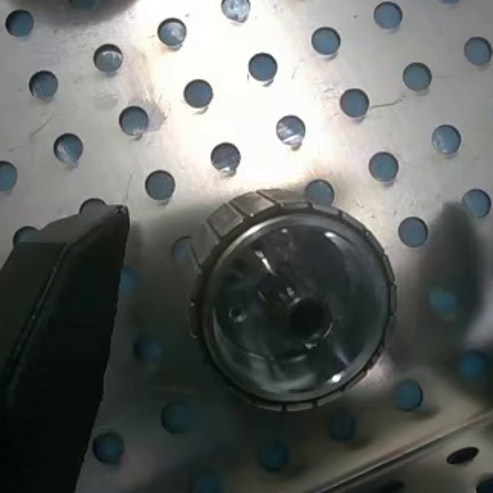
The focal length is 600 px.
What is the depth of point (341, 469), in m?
0.113
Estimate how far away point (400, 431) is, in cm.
11.3
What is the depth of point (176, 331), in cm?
11.6
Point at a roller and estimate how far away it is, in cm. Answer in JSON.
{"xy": [293, 299], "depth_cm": 9.3}
